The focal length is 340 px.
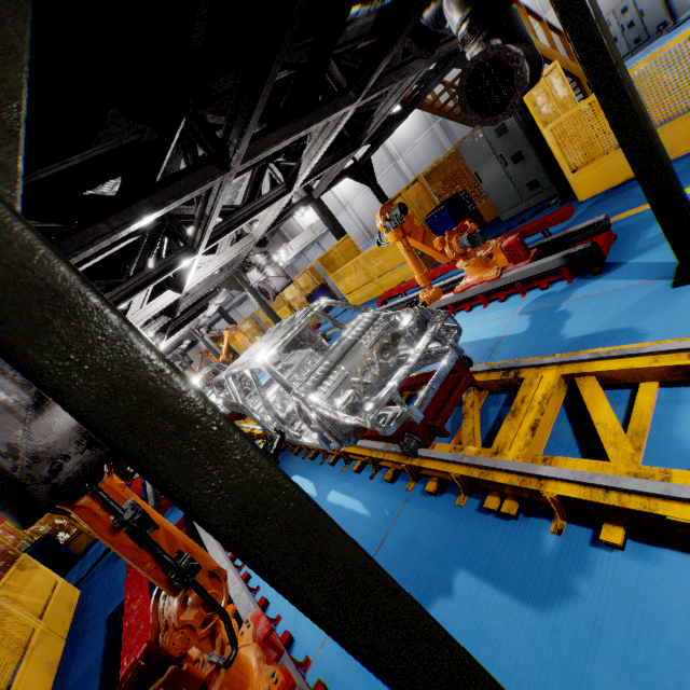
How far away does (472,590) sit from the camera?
7.63ft

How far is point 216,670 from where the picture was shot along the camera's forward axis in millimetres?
2154

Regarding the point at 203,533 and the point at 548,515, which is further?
the point at 203,533

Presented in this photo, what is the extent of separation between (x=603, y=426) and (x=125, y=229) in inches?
150

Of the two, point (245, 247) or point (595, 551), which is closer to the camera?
point (595, 551)

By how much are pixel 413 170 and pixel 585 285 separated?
2721cm

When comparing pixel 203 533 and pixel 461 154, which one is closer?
pixel 203 533

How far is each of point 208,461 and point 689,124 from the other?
25.2 feet

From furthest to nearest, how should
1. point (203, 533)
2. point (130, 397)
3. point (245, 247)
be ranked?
point (245, 247), point (203, 533), point (130, 397)

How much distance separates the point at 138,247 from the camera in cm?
447

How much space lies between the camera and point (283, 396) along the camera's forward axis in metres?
6.22

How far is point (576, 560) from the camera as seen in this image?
2070 mm

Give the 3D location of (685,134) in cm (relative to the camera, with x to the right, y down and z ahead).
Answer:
(505, -313, 512)

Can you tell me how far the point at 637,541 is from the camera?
195 cm

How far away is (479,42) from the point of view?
10.5 ft

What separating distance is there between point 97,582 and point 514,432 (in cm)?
955

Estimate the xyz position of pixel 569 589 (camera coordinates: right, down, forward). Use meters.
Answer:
(1.29, 1.40, 1.98)

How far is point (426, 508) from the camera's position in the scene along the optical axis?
3143mm

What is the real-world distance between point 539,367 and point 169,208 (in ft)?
11.8

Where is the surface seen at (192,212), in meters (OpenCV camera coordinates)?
(-1.86, -1.61, 4.21)

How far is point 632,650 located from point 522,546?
28.5 inches

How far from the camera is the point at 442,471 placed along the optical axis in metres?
3.25

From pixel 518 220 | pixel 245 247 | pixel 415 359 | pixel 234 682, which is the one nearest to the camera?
pixel 234 682
